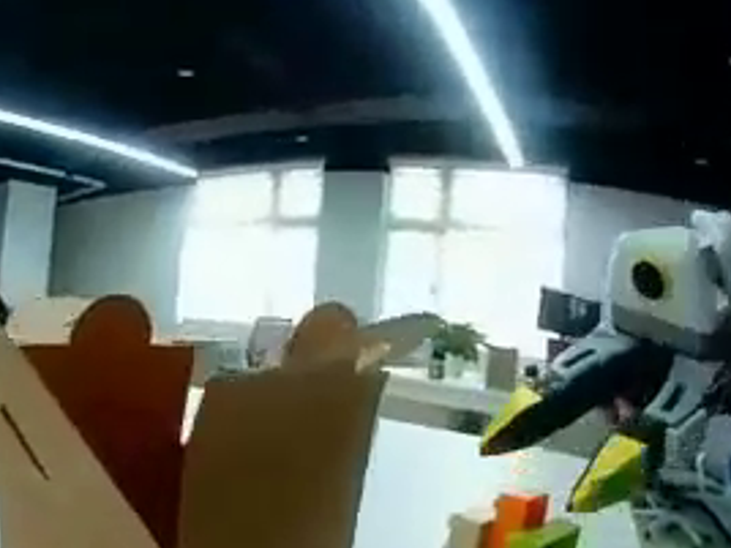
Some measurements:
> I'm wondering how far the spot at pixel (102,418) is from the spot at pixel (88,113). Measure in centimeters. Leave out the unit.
479
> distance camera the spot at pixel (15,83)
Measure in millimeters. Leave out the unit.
3480
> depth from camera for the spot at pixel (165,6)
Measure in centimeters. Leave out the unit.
293
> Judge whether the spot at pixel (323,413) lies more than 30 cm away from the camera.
no
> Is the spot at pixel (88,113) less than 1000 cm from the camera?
yes
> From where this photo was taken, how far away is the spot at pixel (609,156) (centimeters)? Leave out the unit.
450
